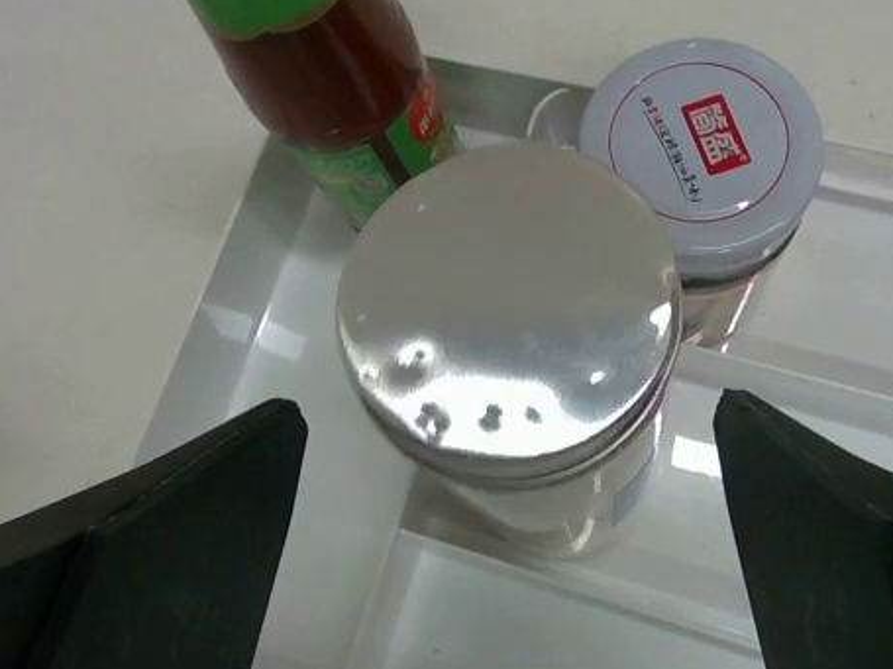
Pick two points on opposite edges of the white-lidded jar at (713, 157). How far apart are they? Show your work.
Real size ≈ 6.4 cm
Edge pixels: (652, 48), (771, 260)
Apparent size = sqrt((771 - 652)^2 + (260 - 48)^2) = 243 px
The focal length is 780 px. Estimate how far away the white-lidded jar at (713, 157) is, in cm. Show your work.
Distance from the camera = focal length * real size / apparent size = 780 * 6.4 / 243 = 20.5 cm
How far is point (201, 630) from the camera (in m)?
0.10
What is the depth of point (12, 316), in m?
0.32
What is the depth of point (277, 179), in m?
0.29
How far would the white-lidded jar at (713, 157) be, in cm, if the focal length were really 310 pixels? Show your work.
Distance from the camera = focal length * real size / apparent size = 310 * 6.4 / 243 = 8.2 cm
